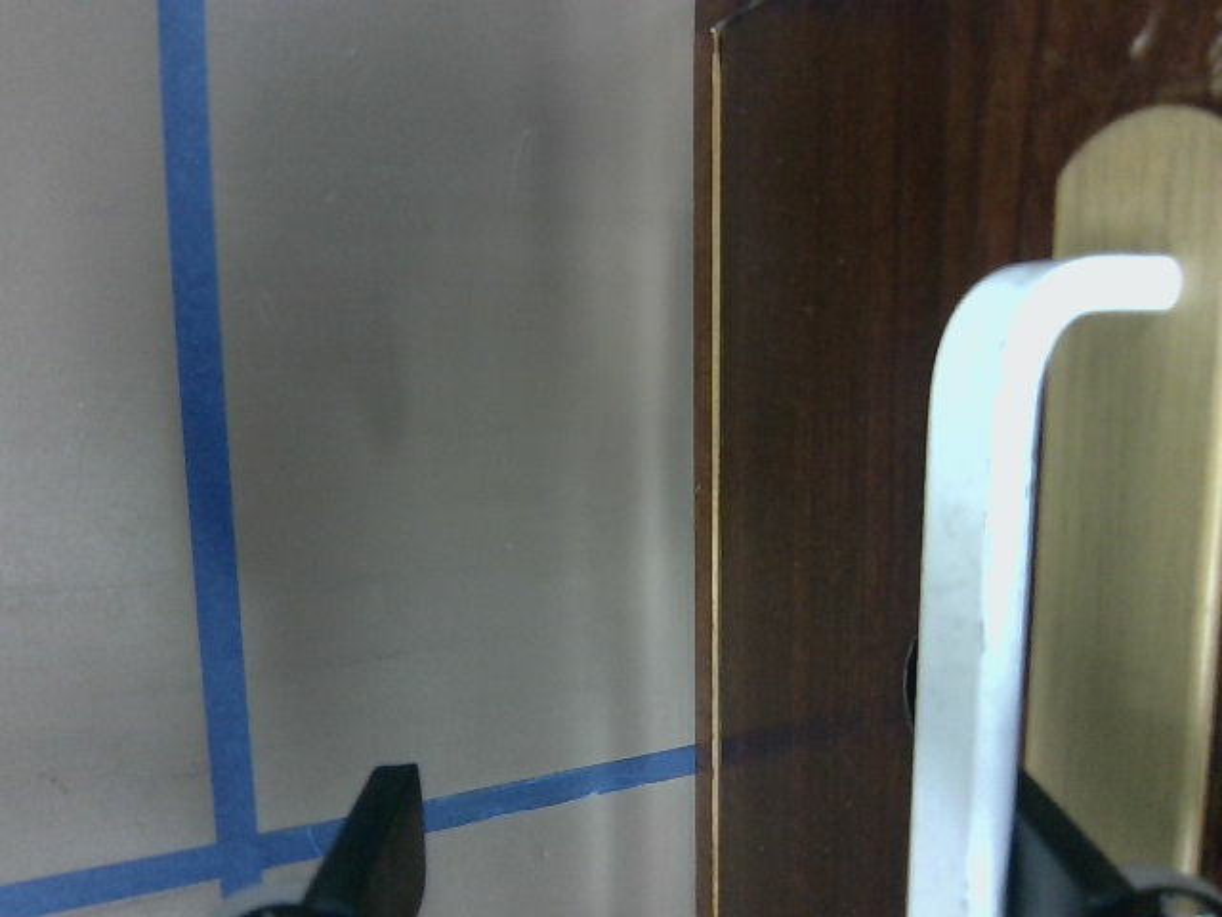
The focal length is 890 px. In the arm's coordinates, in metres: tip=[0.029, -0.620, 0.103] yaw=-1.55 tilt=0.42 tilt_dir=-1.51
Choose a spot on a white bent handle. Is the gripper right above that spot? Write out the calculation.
White bent handle: at (1007, 323)
Going straight down, the gripper lands at: (510, 629)
Error right in the image: about 0.022 m
Error up in the image: about 0.079 m
Image right, in the arm's axes = (cos(yaw), sin(yaw)) = (cos(-1.55), sin(-1.55)) = (0.021, -1.000)
Image up, in the arm's axes = (-sin(yaw), cos(yaw)) = (1.000, 0.021)
Move = error right * image right + error up * image up = 0.022 * (0.021, -1.000) + 0.079 * (1.000, 0.021) = (0.079, -0.020) m
New position = tip + move = (0.029, -0.620) + (0.079, -0.020) = (0.108, -0.640) m
Length of the move = sqrt(0.079^2 + (-0.020)^2) = 0.081 m
Lined up (within 0.02 m)? 0.081 >= 0.02, so no
